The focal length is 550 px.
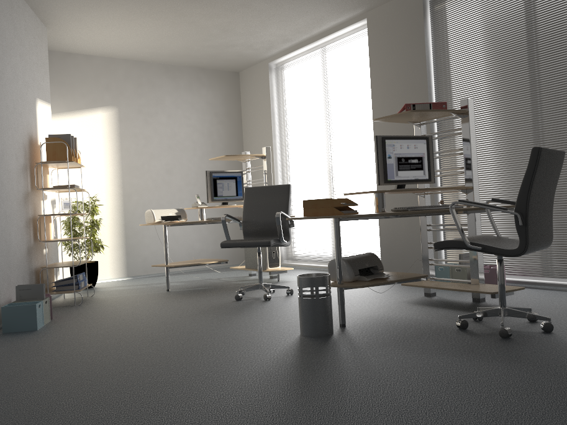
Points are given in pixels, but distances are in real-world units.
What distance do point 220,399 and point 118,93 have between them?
595 cm

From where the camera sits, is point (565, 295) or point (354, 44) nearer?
point (565, 295)

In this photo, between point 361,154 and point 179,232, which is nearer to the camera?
point 361,154

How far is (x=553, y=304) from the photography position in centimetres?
398

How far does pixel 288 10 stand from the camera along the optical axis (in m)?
6.03

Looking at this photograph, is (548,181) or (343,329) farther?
(343,329)

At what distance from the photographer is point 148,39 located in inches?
264

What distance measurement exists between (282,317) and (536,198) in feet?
6.30

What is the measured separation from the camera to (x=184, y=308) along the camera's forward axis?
4.69 metres

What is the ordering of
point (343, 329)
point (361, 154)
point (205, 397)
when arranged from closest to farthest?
point (205, 397) < point (343, 329) < point (361, 154)

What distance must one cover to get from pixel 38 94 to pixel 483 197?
4.57 meters

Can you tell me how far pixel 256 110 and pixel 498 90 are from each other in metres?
3.94

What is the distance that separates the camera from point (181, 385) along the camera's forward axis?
2535 millimetres

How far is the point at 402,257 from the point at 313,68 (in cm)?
291

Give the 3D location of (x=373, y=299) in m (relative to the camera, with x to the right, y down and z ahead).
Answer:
(0.76, 0.73, 4.64)

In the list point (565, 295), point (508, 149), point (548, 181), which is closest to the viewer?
point (548, 181)

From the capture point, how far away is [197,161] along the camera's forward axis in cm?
805

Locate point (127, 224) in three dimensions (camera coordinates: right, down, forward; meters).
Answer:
(-2.11, 0.17, 7.41)

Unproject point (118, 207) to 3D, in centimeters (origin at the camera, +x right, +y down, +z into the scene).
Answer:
(-221, -7, 735)

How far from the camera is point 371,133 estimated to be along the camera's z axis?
636 cm

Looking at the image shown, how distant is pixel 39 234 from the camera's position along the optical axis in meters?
5.43

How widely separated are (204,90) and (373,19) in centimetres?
298

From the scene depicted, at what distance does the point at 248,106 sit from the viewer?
27.4 ft
